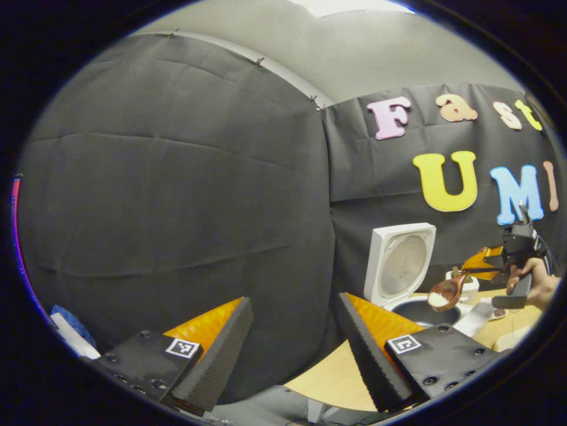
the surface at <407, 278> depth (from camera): 18.6 inches.
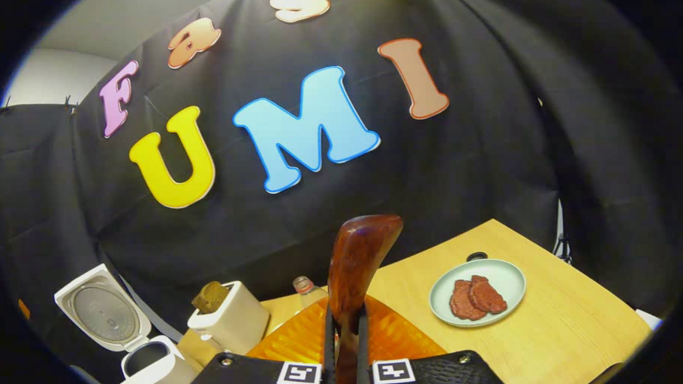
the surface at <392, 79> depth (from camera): 25.7 inches.
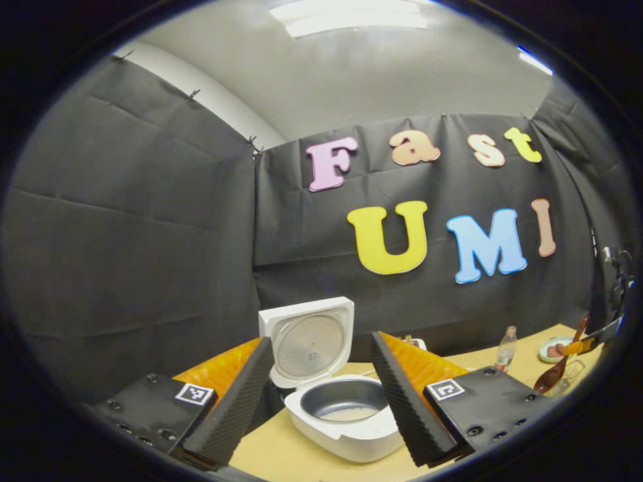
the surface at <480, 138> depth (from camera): 32.0 inches.
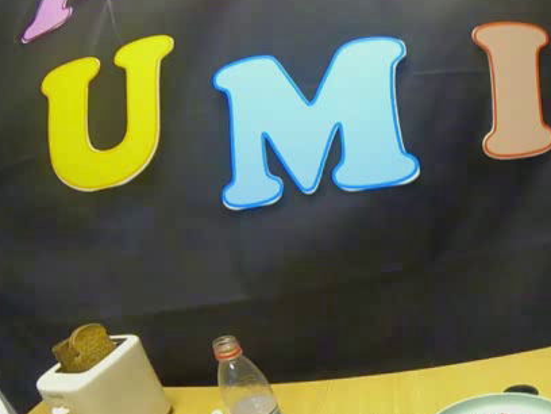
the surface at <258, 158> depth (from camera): 32.3 inches.
